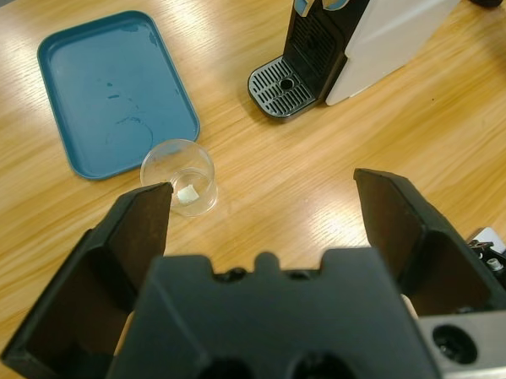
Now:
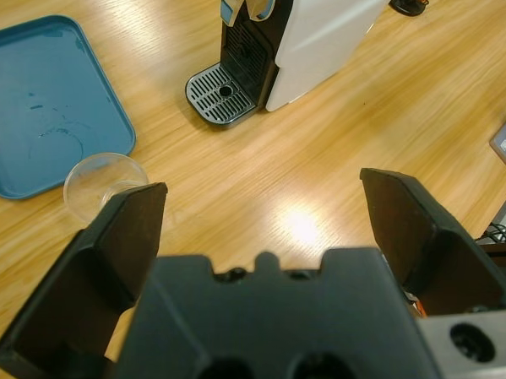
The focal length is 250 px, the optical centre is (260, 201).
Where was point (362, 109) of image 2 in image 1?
[430, 105]
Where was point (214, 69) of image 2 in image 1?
[276, 62]
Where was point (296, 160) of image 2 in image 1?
[354, 157]
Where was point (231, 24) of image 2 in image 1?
[304, 15]
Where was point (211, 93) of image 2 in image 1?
[272, 86]
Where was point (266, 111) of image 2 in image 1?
[326, 105]
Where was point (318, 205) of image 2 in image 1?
hidden
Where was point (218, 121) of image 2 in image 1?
[277, 114]
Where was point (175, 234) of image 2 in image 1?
[229, 222]
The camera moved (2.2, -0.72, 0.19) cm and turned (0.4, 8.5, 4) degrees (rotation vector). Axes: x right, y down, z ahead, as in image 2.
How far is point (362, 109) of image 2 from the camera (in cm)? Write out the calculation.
In image 1: (430, 105)
Lens distortion: small
Corrected for the turn = (430, 105) rotated by (-0.4, -8.5, -4) degrees = (374, 105)
Parallax in x = 374 - 362 = 12 px
Pixels from centre = 374 - 260 = 114 px
Depth = (focal length * move right - pixels from centre * move ahead) / parallax = (250 * 2.2 - 114 * 0.19) / 12 = (550 - 21.66) / 12 = 528.34 / 12 = 44.0 cm
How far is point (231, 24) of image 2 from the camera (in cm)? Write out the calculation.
In image 1: (304, 15)
Lens distortion: small
Corrected for the turn = (304, 15) rotated by (-0.4, -8.5, -4) degrees = (254, 18)
Parallax in x = 254 - 231 = 23 px
Pixels from centre = 254 - 260 = -6 px
Depth = (focal length * move right - pixels from centre * move ahead) / parallax = (250 * 2.2 - (-6) * 0.19) / 23 = (550 - (-1.14)) / 23 = 551.14 / 23 = 24.0 cm
